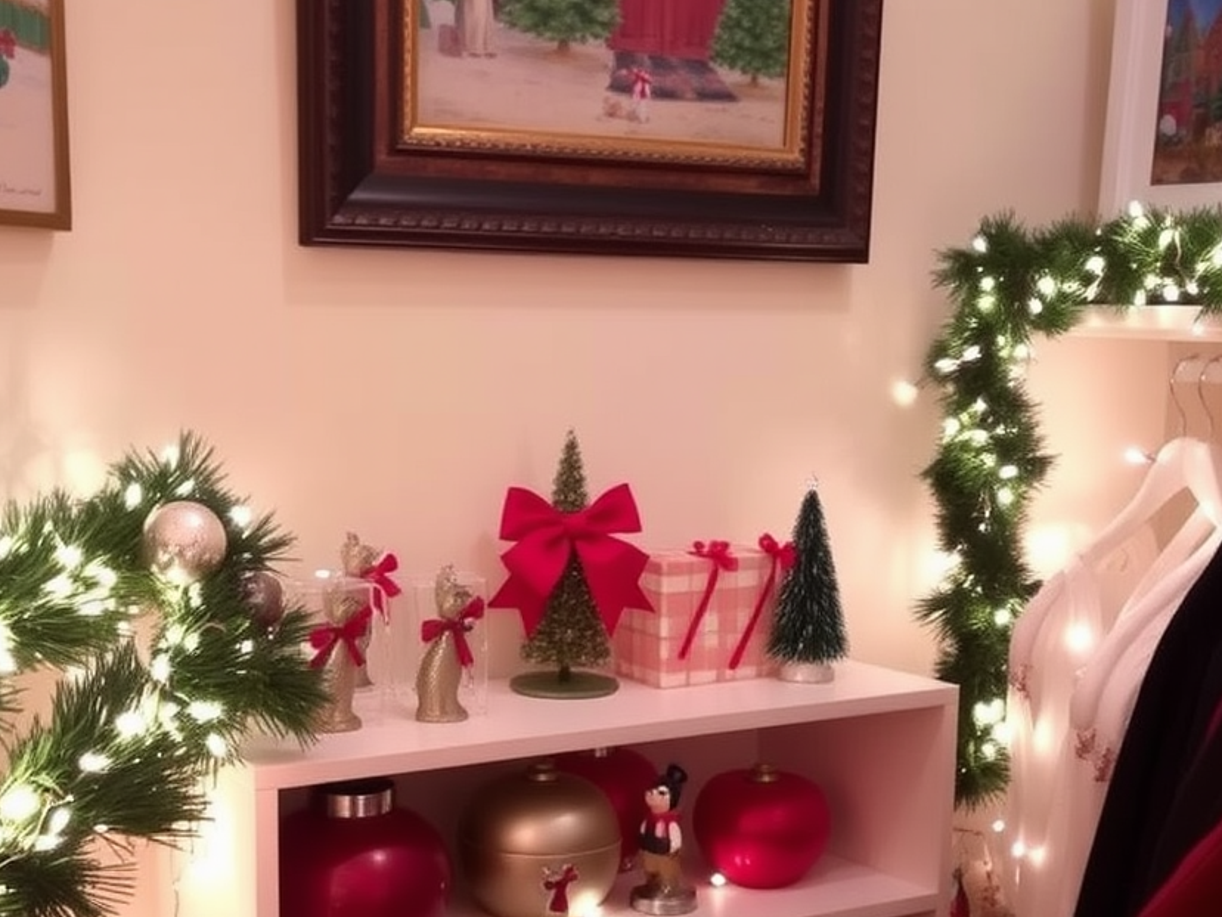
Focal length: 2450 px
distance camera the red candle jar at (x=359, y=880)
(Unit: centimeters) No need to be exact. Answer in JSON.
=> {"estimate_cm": 190}
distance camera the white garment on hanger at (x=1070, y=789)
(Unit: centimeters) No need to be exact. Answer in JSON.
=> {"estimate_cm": 212}
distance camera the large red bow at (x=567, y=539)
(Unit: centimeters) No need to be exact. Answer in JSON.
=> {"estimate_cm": 206}
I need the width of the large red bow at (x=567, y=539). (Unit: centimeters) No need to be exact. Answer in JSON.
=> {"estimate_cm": 12}
